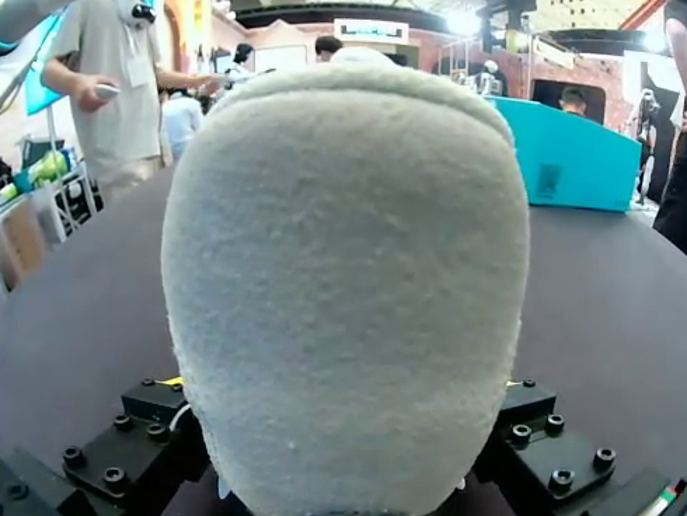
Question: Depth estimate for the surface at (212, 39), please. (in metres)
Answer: 3.549 metres.

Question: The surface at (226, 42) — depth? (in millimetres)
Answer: 3917 millimetres.

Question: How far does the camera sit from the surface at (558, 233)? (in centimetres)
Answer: 27.4 centimetres.

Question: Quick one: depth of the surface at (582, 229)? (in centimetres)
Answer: 28.6 centimetres.

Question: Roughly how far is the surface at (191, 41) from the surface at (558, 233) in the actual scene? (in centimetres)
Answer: 500.0 centimetres.

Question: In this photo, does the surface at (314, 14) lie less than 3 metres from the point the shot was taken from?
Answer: No.

